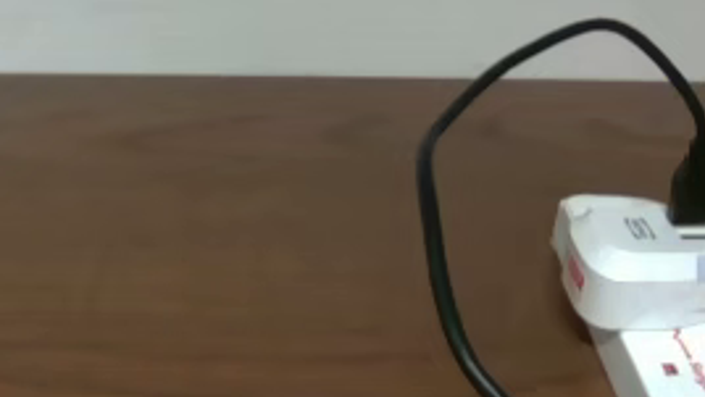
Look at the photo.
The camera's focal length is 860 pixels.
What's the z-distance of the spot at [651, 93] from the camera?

Around 61.1 cm.

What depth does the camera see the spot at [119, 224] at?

Around 44.7 cm.

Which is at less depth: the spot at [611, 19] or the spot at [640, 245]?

The spot at [640, 245].

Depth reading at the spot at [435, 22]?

Around 60.5 cm.

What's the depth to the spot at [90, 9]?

Around 59.4 cm.

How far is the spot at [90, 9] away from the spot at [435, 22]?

Around 24.3 cm.

